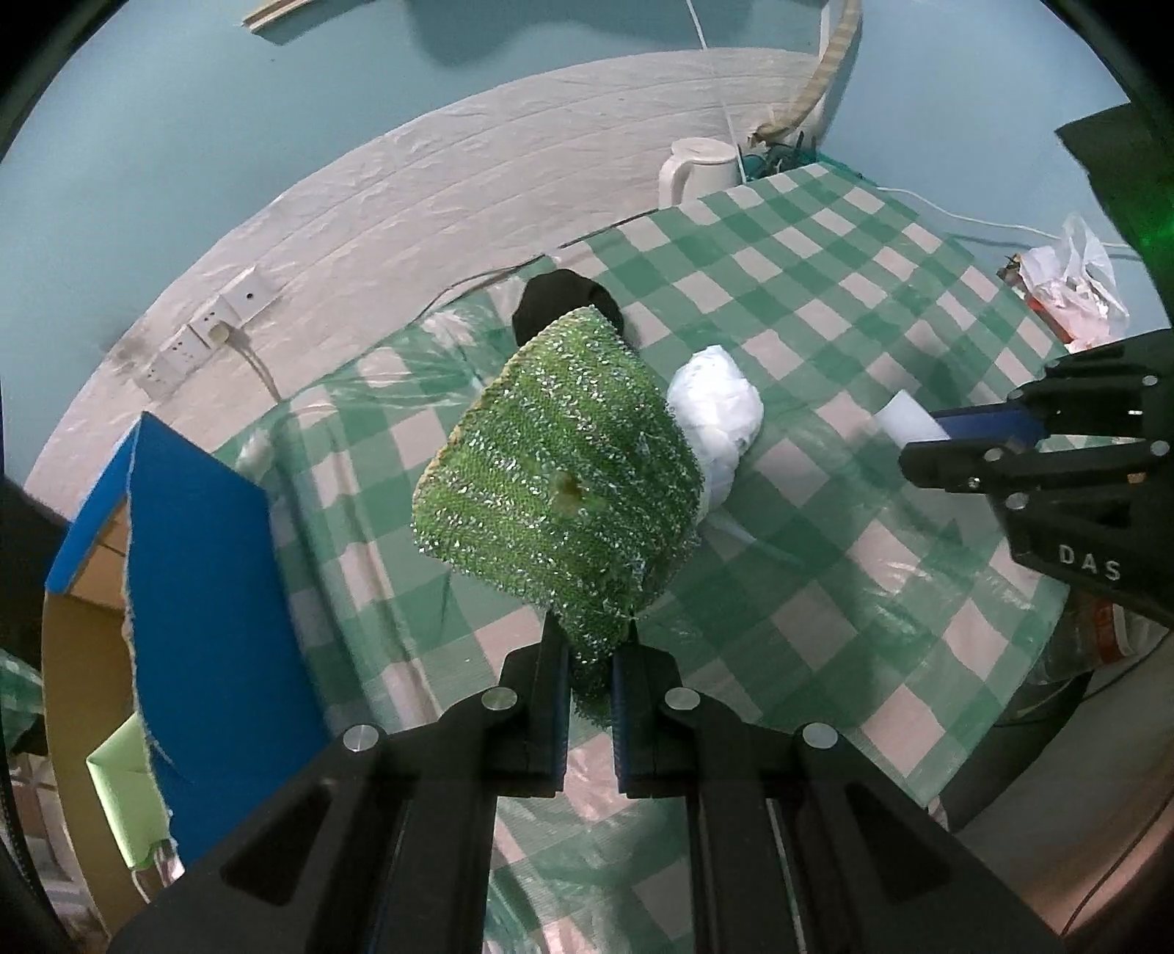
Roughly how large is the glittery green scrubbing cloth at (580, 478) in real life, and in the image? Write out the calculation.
Real size: about 6.4 cm
Opposite edges: (500, 588), (655, 378)
Apparent size = sqrt((655 - 500)^2 + (588 - 378)^2) = 261 px
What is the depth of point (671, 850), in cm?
14.3
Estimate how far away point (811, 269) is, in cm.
29.0
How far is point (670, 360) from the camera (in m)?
0.27
